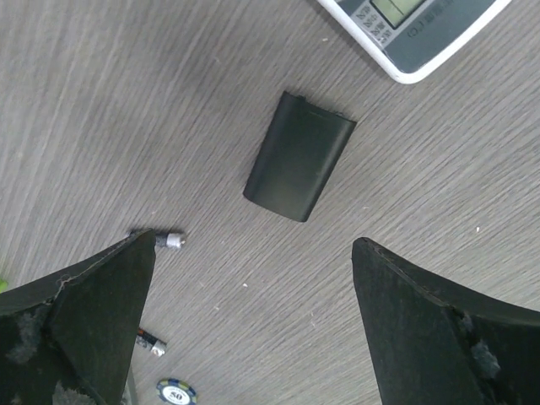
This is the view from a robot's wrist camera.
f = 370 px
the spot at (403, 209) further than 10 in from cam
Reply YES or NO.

NO

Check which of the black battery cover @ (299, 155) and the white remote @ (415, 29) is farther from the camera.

The black battery cover

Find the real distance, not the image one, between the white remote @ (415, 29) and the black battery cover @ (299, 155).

Around 2.9 in

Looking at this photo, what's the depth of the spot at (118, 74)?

Around 7.6 in

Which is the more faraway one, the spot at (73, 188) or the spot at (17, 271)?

The spot at (17, 271)

